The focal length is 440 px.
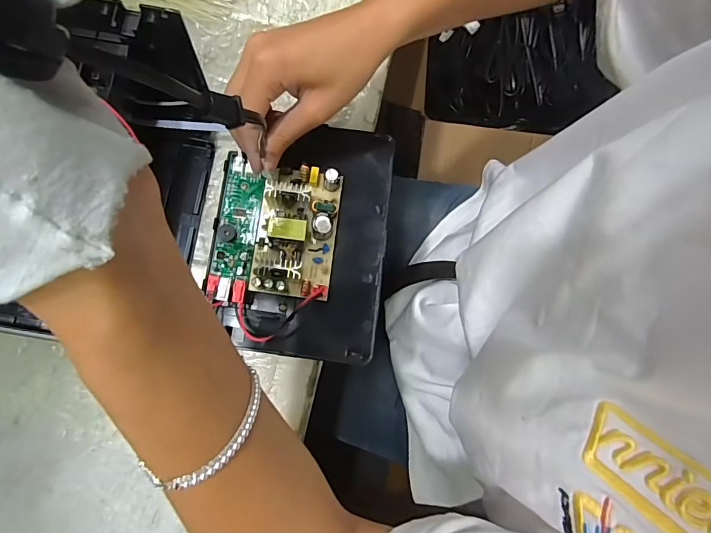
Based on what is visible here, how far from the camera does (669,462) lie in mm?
207

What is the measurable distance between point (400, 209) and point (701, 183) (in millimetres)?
364

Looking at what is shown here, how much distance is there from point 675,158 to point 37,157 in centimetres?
28.2

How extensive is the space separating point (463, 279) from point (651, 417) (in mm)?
187

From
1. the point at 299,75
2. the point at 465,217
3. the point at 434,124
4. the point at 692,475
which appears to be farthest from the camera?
the point at 434,124

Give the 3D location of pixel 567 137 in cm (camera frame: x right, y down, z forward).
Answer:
(17.1, -10.7, 36.8)

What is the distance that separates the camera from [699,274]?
8.72 inches

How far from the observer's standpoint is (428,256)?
0.520 m

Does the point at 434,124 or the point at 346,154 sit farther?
the point at 434,124

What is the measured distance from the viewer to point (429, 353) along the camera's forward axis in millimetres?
483

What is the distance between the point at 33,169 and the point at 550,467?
0.246 metres

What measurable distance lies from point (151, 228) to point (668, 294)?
24.0 cm

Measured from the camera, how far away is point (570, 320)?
28.9cm

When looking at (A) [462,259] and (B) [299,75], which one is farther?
(A) [462,259]

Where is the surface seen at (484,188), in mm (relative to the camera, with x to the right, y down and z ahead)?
(156, -98, 549)

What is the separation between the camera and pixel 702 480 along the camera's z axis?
0.643ft

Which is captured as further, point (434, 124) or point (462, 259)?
point (434, 124)

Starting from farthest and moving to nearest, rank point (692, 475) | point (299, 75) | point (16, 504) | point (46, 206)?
point (16, 504), point (299, 75), point (692, 475), point (46, 206)

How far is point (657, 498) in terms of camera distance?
7.92 inches

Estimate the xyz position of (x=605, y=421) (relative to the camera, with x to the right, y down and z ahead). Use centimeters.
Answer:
(11.9, 7.3, 22.9)

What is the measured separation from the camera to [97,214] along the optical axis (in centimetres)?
9.6

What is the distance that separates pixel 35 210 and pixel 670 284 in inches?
10.49

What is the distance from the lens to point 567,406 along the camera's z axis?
0.242 m
